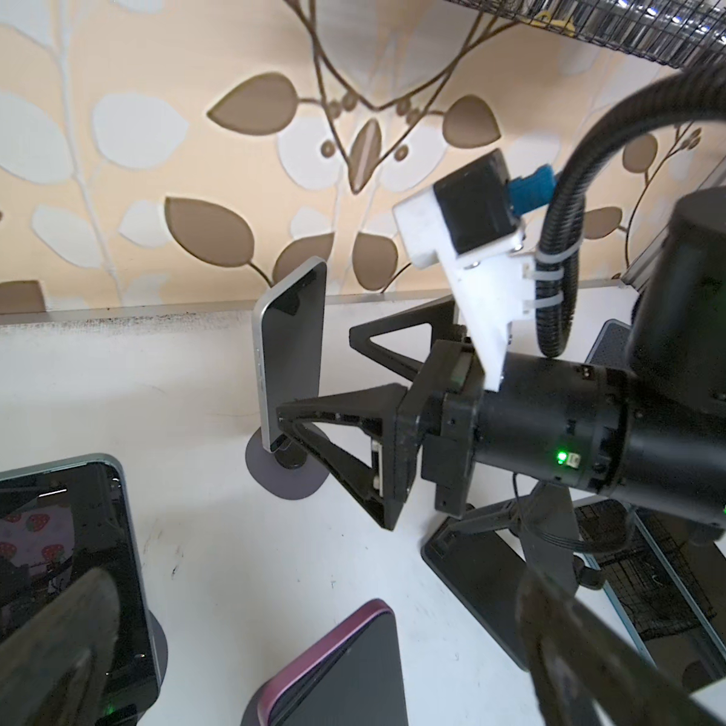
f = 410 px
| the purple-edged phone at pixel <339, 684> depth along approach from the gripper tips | 39 millimetres |
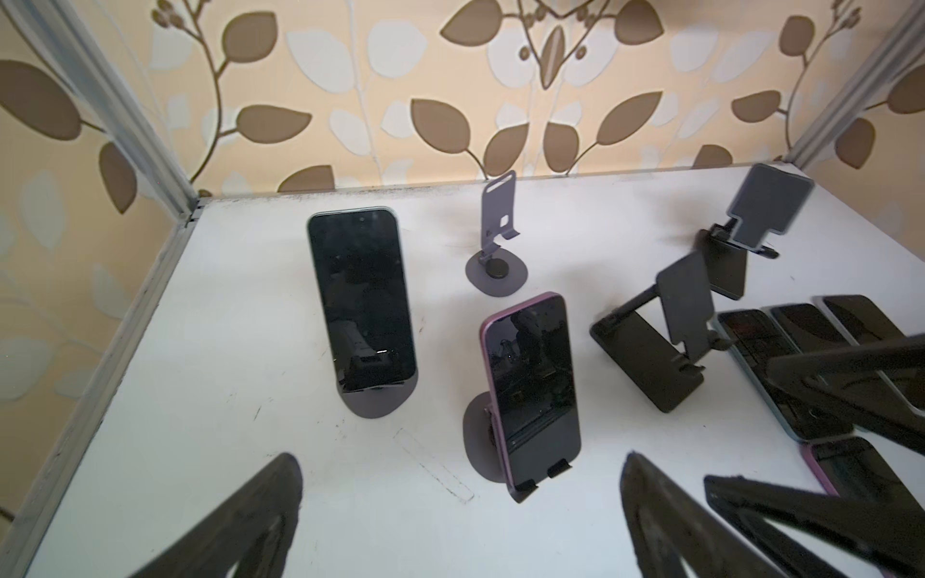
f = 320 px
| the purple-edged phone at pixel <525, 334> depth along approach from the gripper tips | 131 millimetres |
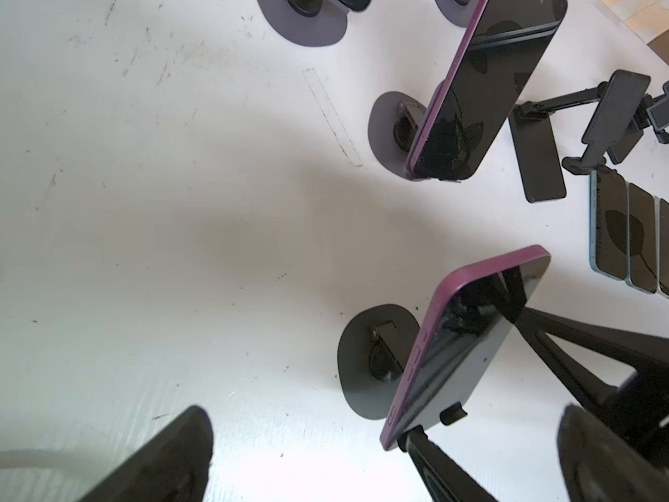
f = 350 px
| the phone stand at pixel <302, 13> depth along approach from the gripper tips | 295 millimetres |
